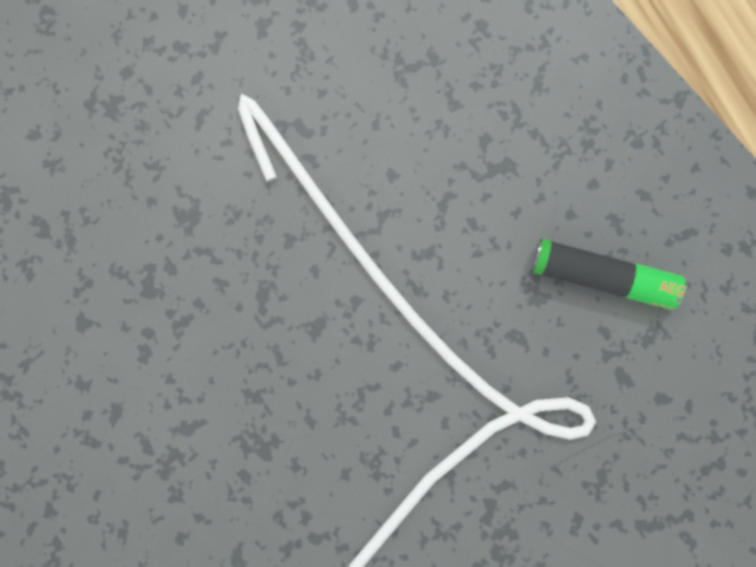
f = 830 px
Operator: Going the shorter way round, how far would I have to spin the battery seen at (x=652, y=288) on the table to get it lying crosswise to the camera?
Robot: 15 deg
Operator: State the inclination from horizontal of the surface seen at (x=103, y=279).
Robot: 0 deg
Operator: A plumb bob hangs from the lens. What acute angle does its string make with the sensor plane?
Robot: 84 deg
